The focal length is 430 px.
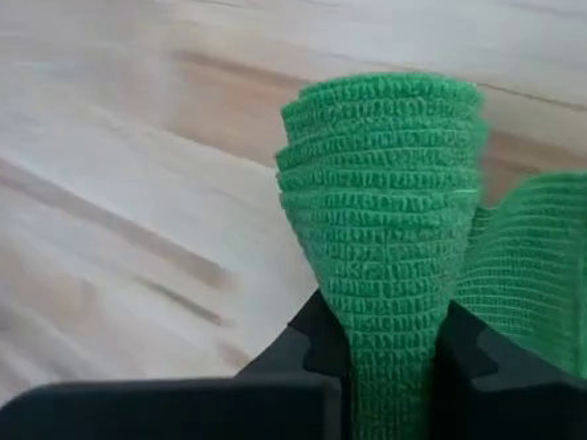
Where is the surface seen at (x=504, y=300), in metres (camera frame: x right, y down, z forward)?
(0.052, 0.020, 0.102)

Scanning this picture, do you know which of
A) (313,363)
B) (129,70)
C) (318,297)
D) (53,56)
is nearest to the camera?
(313,363)

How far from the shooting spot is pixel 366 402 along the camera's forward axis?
0.232 ft

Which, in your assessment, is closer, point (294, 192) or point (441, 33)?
point (294, 192)

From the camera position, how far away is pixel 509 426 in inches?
1.79

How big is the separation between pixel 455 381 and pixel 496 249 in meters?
0.05

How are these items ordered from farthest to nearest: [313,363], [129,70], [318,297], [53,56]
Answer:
[53,56] > [129,70] > [318,297] > [313,363]

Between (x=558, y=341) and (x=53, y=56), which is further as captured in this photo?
(x=53, y=56)

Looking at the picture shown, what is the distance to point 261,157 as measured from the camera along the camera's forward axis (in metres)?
0.14

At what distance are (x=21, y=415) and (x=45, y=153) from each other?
0.672 feet

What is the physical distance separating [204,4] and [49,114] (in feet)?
0.34

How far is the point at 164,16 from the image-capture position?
0.499 feet

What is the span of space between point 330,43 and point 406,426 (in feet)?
0.32

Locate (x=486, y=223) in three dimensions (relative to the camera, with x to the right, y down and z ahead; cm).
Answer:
(4.8, 0.1, 10.3)

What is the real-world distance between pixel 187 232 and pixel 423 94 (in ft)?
0.41

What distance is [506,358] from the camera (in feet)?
0.20

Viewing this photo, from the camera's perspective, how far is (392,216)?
0.07 meters

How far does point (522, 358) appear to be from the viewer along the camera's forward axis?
0.200ft

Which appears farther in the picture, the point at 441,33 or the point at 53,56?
the point at 53,56

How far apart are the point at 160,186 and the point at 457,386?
14.3 centimetres

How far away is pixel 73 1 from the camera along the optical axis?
0.18m

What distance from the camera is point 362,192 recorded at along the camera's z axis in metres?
0.07

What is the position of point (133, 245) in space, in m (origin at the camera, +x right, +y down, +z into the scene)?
(-0.069, 0.011, 0.195)
